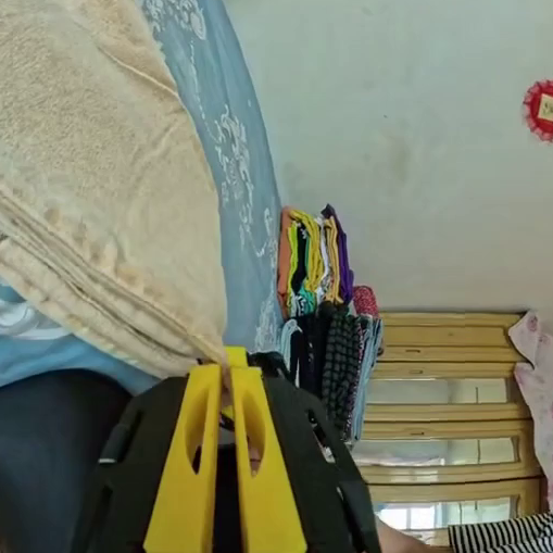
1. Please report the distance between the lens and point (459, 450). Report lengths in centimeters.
Approx. 209.1 cm.
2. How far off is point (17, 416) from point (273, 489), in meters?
Approx. 0.262 m.
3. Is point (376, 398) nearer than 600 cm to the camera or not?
Yes.
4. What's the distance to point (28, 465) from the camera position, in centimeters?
Approx. 16.2 cm.
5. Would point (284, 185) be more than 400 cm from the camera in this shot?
No.
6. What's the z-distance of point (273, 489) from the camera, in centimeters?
Approx. 6.3 cm.
